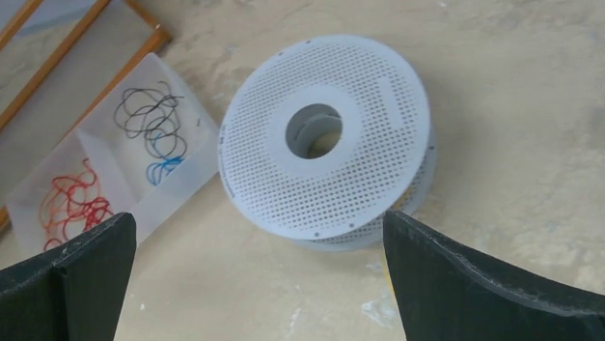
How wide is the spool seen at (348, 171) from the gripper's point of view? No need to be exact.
~19cm
